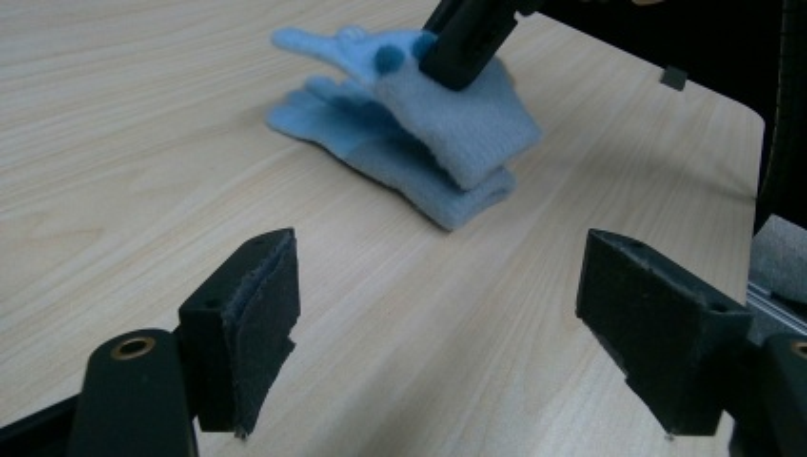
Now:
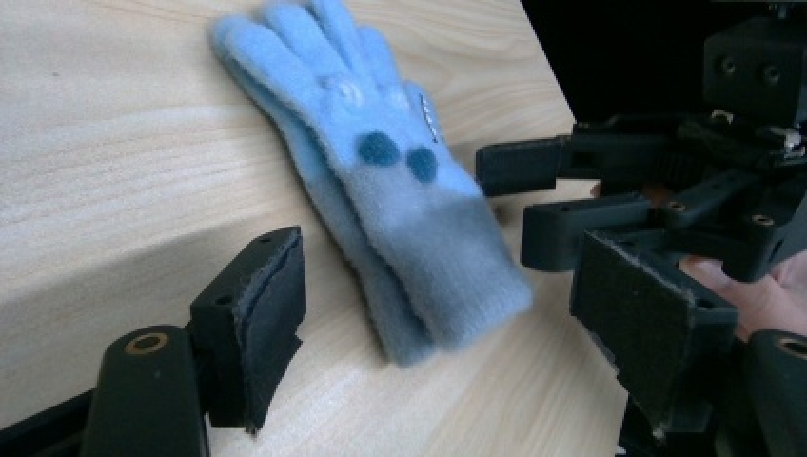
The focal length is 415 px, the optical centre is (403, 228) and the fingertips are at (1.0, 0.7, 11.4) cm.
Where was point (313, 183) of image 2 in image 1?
[351, 156]
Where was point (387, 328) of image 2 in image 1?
[429, 206]
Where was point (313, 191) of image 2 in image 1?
[353, 161]
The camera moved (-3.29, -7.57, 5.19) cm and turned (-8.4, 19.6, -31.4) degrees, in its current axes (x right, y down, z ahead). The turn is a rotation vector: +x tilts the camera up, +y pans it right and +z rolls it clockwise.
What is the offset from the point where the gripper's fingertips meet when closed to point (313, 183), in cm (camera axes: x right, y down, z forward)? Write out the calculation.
Match in image 1: (351, 156)
Lens distortion: small
Corrected for the turn = (351, 156) rotated by (8.4, -19.6, 31.4) degrees = (268, 24)
Parallax in y = 24 − 183 = -159 px
Pixels from centre = 24 − 228 = -204 px
Depth = (focal length × move down − pixels from centre × move ahead) ÷ parallax = (415 × (-7.57) − (-204) × 5.19) ÷ (-159) = (-3141.55 − (-1058.76)) ÷ (-159) = -2082.79 ÷ (-159) = 13.1 cm
Right of the camera = (x − centre x) × depth ÷ focal length = (313 − 403) × 13.1 ÷ 415 = -2.8 cm
Down from the camera = (y − centre y) × depth ÷ focal length = (183 − 228) × 13.1 ÷ 415 = -1.4 cm
From the fingertips = (right, down, depth) − fingertips = (-2.8, -1.4, 13.1) − (1.0, 0.7, 11.4) = (-3.8, -2.1, 1.7) cm
Between the fingers? no
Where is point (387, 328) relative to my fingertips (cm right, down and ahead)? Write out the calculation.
Match in image 1: (429, 206)
Lens distortion: small
Corrected for the turn = (429, 206) rotated by (8.4, -19.6, 31.4) degrees = (316, 123)
Parallax in y = 123 − 328 = -205 px
Pixels from centre = 123 − 228 = -105 px
Depth = (focal length × move down − pixels from centre × move ahead) ÷ parallax = (415 × (-7.57) − (-105) × 5.19) ÷ (-205) = (-3141.55 − (-544.95)) ÷ (-205) = -2596.6 ÷ (-205) = 12.7 cm
Right of the camera = (x − centre x) × depth ÷ focal length = (387 − 403) × 12.7 ÷ 415 = -0.5 cm
Down from the camera = (y − centre y) × depth ÷ focal length = (328 − 228) × 12.7 ÷ 415 = 3.1 cm
From the fingertips = (right, down, depth) − fingertips = (-0.5, 3.1, 12.7) − (1.0, 0.7, 11.4) = (-1.5, 2.4, 1.3) cm
Between the fingers? no
